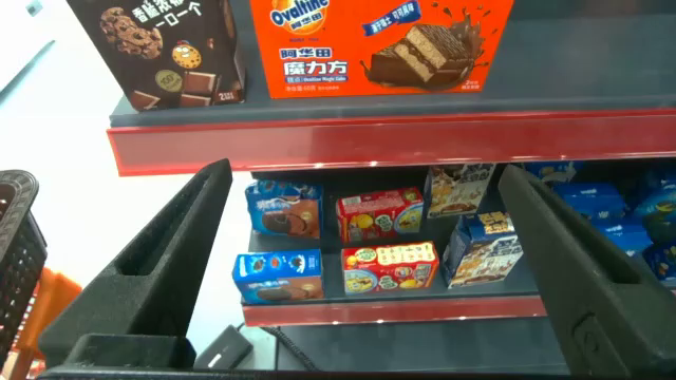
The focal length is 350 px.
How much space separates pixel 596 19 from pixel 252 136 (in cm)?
39.0

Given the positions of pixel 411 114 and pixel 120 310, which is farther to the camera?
pixel 411 114

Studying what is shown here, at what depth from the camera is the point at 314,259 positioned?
532mm

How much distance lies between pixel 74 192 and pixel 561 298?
5.100ft

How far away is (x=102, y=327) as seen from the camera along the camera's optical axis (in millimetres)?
69

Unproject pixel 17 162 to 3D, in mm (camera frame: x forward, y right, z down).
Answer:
(1326, -1239, -140)

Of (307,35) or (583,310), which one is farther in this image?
(307,35)

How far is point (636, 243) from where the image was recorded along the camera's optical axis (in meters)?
0.508

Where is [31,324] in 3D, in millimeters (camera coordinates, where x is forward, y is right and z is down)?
(306, -273, 112)

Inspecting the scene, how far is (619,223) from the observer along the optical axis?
0.534 m

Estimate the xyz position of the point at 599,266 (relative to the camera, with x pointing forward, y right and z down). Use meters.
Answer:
(0.087, 0.065, 0.017)

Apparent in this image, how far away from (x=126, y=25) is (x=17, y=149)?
1630 mm

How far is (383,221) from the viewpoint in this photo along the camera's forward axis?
610mm

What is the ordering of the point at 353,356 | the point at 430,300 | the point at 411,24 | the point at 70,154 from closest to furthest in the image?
the point at 411,24 → the point at 430,300 → the point at 353,356 → the point at 70,154

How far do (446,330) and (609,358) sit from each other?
92.9cm

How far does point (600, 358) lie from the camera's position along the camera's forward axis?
78 mm

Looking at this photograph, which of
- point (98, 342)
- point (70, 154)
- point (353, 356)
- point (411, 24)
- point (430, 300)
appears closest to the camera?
point (98, 342)

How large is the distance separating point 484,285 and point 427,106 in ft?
1.361

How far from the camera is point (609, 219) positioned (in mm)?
543

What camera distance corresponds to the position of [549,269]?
0.099 m

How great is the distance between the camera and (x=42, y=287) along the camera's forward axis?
12.76 inches

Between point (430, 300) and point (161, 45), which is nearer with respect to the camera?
point (161, 45)

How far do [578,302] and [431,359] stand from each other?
90.4 cm
